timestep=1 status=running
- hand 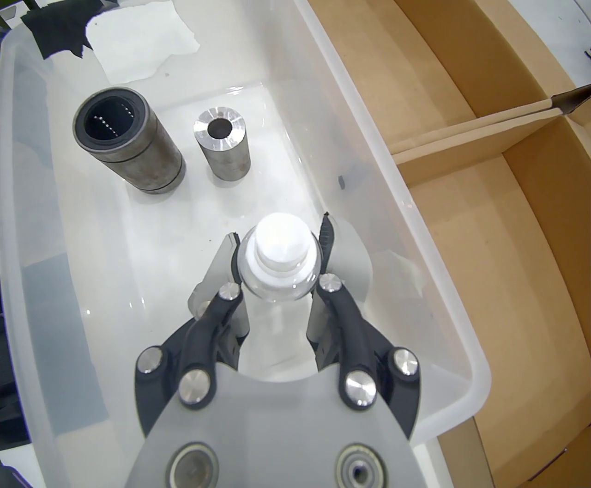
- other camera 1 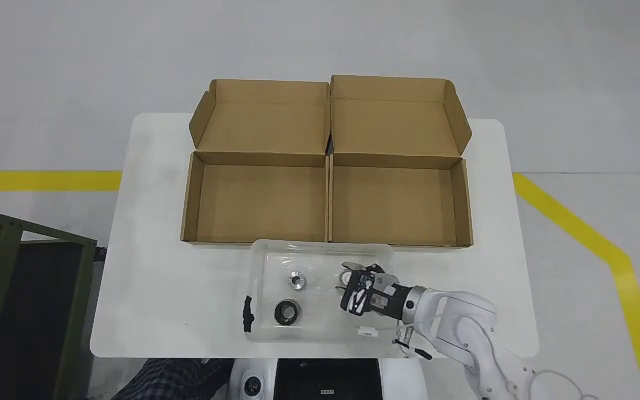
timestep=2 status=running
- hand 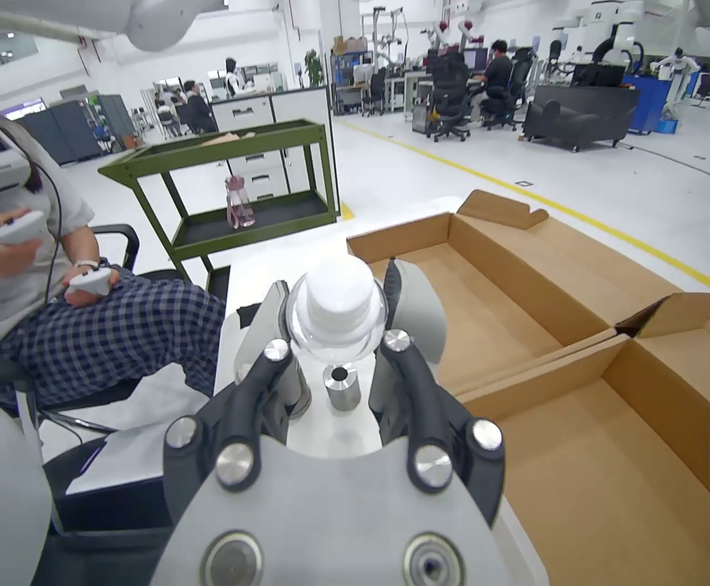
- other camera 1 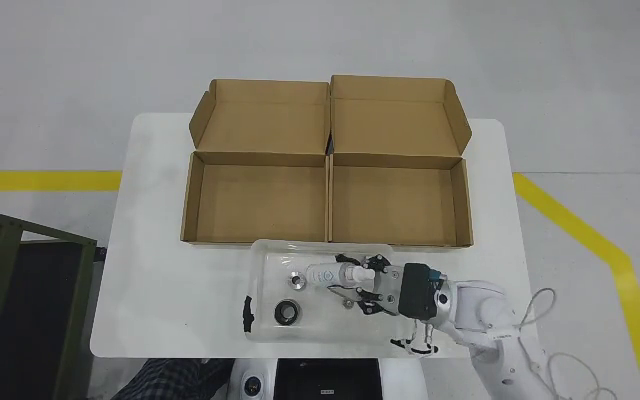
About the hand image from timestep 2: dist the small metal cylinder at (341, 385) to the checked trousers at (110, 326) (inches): 18.3
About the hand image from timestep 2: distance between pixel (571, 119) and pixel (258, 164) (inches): 131.0
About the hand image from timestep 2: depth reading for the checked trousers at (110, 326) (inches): 18.5
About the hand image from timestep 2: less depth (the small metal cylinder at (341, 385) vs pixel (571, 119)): small metal cylinder at (341, 385)
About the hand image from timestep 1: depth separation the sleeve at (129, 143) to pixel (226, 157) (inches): 1.3
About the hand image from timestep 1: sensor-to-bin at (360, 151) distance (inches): 4.9
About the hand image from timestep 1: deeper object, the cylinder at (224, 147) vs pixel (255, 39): pixel (255, 39)
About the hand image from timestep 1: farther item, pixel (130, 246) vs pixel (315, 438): pixel (130, 246)
